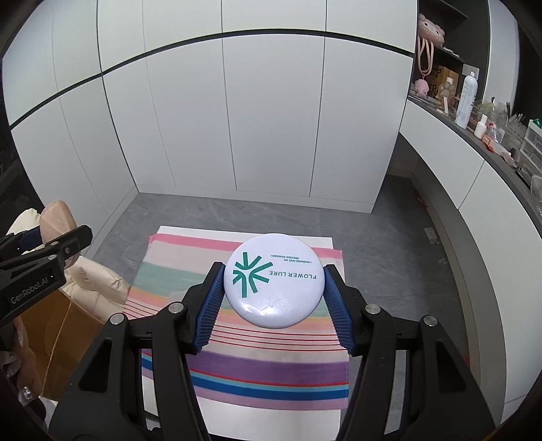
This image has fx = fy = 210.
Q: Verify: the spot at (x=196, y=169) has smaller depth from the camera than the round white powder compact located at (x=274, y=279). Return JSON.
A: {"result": false}
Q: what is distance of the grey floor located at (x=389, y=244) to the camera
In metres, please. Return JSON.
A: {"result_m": 1.127}
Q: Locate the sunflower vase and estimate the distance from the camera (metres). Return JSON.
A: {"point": null, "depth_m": null}
